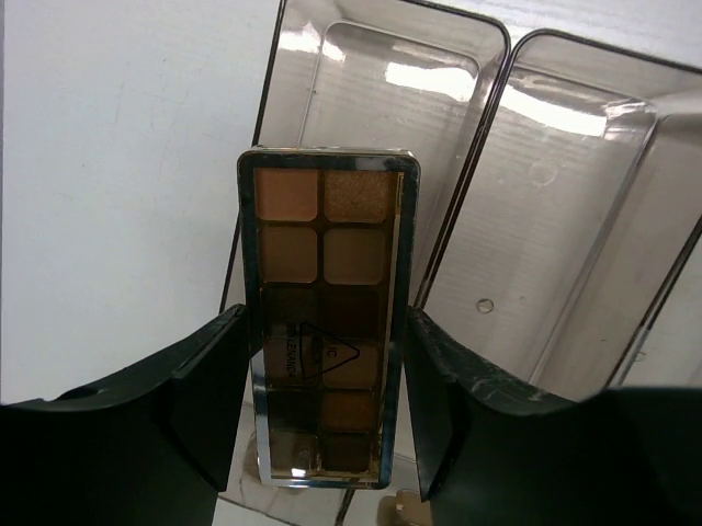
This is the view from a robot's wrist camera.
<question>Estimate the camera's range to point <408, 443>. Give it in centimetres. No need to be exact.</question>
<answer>26cm</answer>
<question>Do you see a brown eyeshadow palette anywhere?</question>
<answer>Yes</answer>
